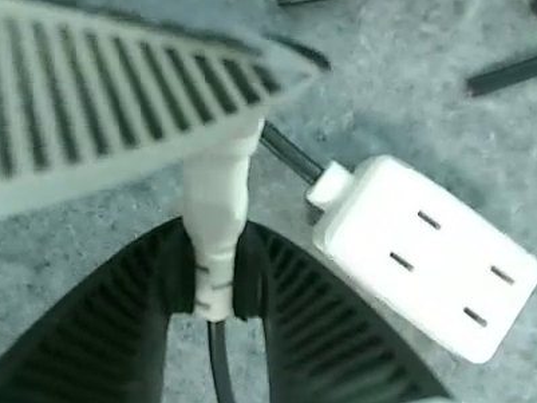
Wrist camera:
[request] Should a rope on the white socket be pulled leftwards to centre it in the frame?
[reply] yes
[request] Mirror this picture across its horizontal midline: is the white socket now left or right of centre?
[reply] right
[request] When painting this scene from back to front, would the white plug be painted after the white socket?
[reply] yes
